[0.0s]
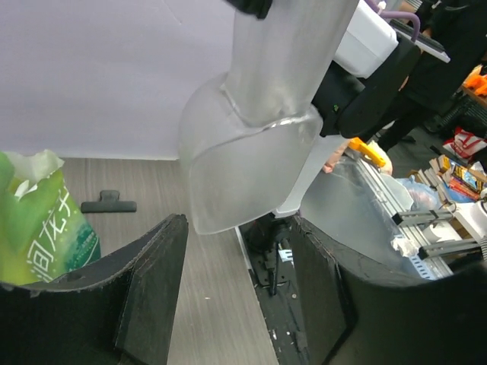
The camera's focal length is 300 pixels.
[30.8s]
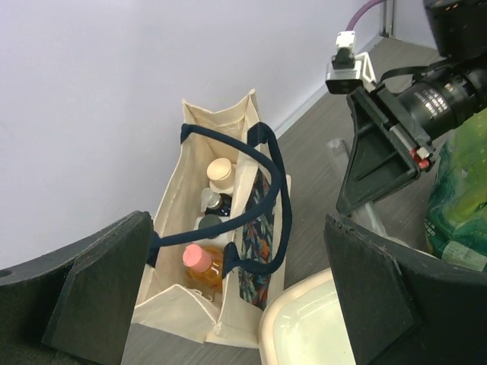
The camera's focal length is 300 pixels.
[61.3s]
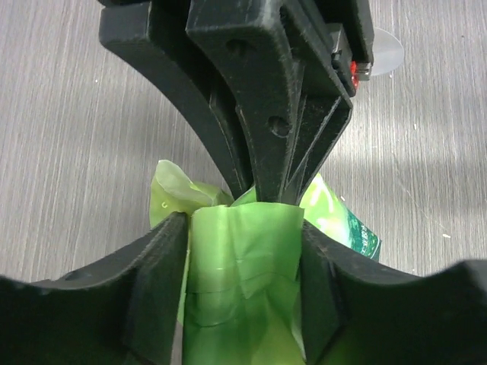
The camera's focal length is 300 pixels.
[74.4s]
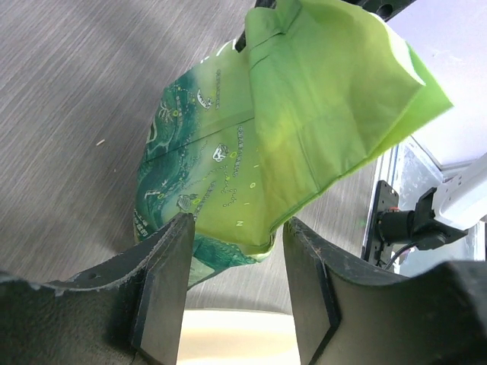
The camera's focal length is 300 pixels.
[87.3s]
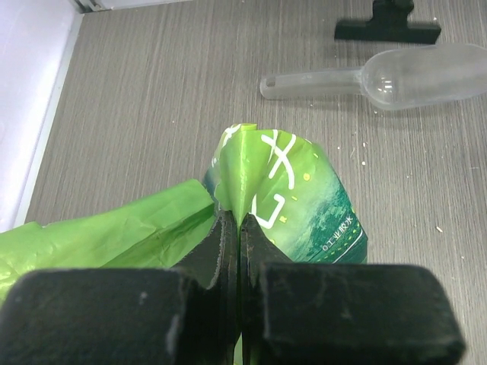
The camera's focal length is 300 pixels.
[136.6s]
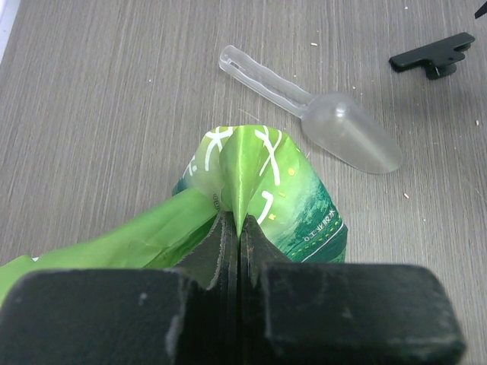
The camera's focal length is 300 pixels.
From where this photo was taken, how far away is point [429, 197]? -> 0.315 metres
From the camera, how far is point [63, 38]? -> 0.377 metres
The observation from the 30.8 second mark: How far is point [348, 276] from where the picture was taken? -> 0.118 metres
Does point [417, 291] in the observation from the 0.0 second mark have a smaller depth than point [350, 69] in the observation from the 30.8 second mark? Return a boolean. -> True
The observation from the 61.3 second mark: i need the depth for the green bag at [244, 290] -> 0.123 metres
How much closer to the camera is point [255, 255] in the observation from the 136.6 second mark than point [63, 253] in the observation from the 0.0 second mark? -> 0.276 metres
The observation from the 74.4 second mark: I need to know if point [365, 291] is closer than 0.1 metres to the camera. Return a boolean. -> True
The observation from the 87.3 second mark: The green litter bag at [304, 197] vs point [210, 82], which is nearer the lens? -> The green litter bag at [304, 197]
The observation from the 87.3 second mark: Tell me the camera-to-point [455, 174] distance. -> 0.294 metres
